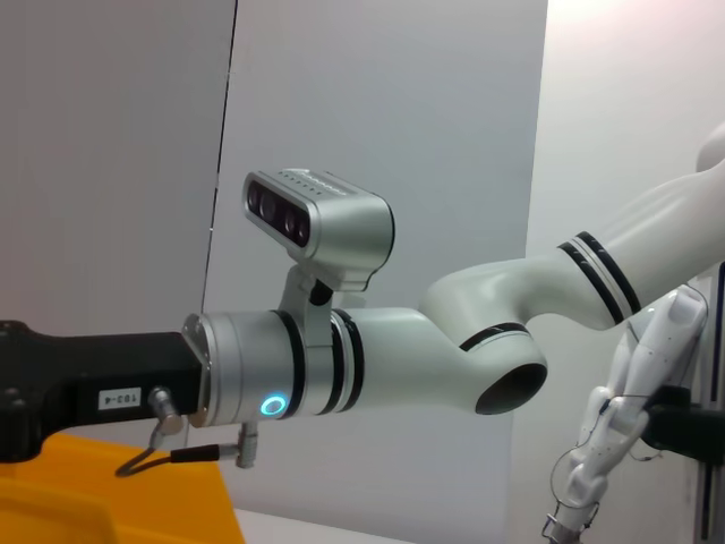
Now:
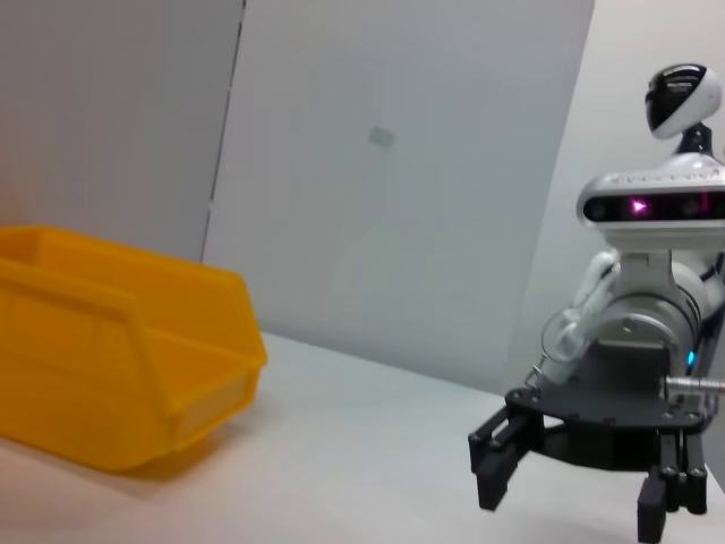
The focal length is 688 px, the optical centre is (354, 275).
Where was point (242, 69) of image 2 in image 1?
[218, 254]
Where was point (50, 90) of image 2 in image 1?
[30, 299]
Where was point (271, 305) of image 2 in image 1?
[258, 481]
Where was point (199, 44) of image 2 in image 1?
[175, 238]
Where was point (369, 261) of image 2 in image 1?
[353, 426]
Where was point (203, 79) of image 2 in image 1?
[180, 268]
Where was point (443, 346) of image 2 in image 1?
[436, 508]
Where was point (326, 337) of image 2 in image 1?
[317, 510]
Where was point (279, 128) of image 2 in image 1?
[255, 305]
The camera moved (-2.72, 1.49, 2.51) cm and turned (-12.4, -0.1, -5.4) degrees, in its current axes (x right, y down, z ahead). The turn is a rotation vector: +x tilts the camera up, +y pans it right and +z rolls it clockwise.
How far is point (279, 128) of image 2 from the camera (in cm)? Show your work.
Same point in image 1: (255, 305)
Lens distortion: small
Corrected for the turn = (255, 305) rotated by (12.4, 0.1, 5.4) degrees = (259, 145)
Parallax in x = 259 - 279 = -20 px
Pixels from centre = 259 - 354 = -95 px
Depth = (focal length * move right - pixels from centre * move ahead) / parallax = (688 * (-2.72) - (-95) * 2.51) / (-20) = (-1871.36 - (-238.45)) / (-20) = -1632.91 / (-20) = 81.6 cm
